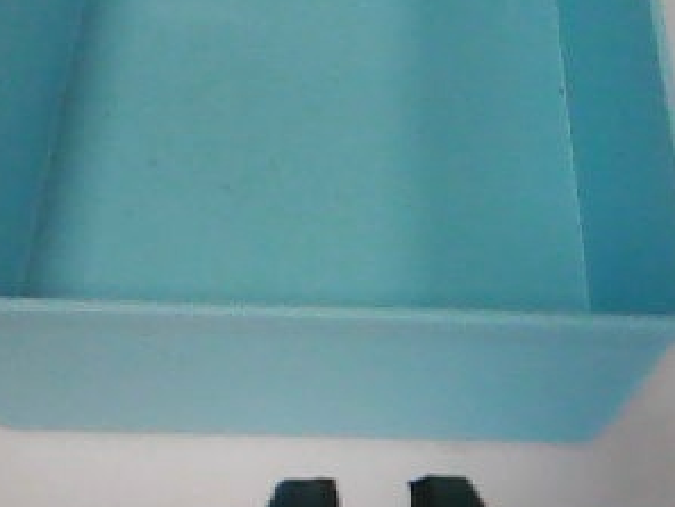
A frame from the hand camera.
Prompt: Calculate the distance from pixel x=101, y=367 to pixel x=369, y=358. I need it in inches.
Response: 3.2in

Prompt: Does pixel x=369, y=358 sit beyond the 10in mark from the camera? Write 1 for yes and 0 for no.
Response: 1

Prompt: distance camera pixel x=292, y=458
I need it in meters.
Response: 0.394m

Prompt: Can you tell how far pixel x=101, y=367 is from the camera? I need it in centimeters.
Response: 34.3cm

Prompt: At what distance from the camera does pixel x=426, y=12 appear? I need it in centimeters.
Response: 51.0cm

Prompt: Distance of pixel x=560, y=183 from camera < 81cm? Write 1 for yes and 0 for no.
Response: 1

